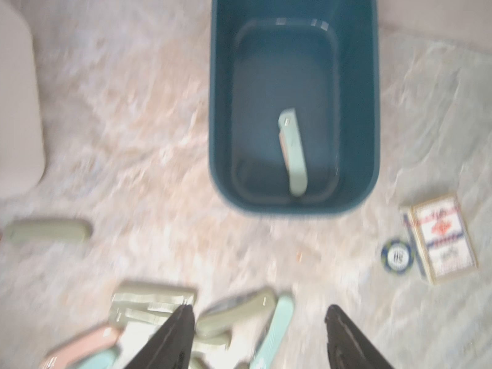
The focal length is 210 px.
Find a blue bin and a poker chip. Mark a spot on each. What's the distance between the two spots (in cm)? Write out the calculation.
Blue bin: pixel (294, 51), depth ≈ 27.2 cm
Poker chip: pixel (398, 256), depth ≈ 25.9 cm
Gap in the image plane ≈ 27.9 cm
Depth gap = 27.2 − 25.9 = 1.3 cm
Total distance = √(gap in the image plane² + depth gap²) = √(27.9² + 1.3²) = 27.9 cm
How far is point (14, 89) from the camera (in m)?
0.24
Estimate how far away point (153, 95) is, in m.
0.27
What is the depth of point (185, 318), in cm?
8.3
